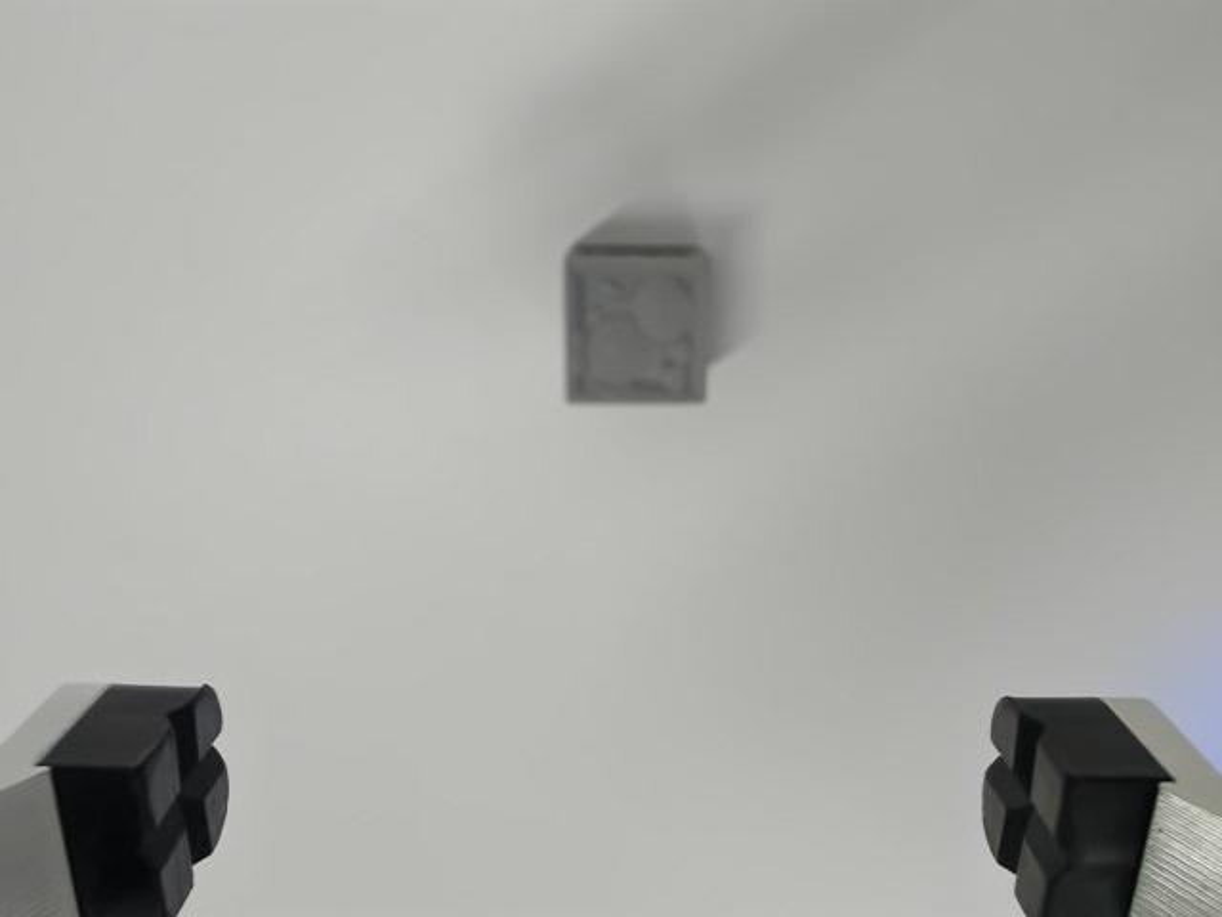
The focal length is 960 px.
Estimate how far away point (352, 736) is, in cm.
46.9
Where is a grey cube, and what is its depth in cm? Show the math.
Pixel: (634, 297)
Opposite edges: (566, 322), (707, 322)
Size in the image = 707 − 566 = 141 px
True size ≈ 5.2 cm
Depth = focal length × true size ÷ size in the image = 960 × 5.2 ÷ 141 = 35.4 cm
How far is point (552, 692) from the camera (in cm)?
46.2
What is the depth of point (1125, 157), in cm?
38.7
